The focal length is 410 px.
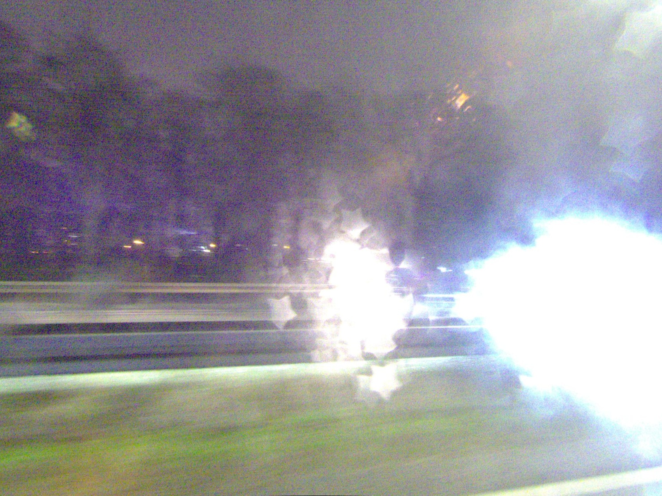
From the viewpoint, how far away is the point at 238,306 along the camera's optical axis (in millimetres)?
12684

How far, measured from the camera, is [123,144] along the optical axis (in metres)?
16.4

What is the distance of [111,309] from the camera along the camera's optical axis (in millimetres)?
11391

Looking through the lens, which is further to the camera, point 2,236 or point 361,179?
point 2,236

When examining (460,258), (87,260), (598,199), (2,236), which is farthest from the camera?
(598,199)

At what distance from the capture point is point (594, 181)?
43.0m

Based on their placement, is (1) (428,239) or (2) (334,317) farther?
(1) (428,239)

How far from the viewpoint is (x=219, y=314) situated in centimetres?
1069

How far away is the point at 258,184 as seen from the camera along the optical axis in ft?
61.1

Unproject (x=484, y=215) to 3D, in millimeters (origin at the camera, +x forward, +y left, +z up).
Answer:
(45202, -16814, 3434)

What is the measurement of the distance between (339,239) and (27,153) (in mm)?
19458

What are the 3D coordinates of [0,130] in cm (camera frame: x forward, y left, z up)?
(2464, 2034, 697)

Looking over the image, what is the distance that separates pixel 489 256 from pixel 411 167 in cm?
2090

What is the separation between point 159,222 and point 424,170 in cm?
2499

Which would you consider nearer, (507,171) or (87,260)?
(87,260)

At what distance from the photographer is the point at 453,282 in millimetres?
11728

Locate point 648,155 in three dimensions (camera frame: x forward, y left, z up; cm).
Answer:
(4766, -3634, 1018)

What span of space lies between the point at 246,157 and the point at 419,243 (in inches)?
878

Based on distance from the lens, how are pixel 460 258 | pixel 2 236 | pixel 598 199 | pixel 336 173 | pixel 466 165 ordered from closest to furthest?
pixel 336 173 < pixel 2 236 < pixel 466 165 < pixel 460 258 < pixel 598 199

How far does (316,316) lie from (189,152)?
10.2 metres

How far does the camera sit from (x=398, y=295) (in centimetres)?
1096

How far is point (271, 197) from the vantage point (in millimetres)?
23923

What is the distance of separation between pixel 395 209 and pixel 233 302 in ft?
31.6
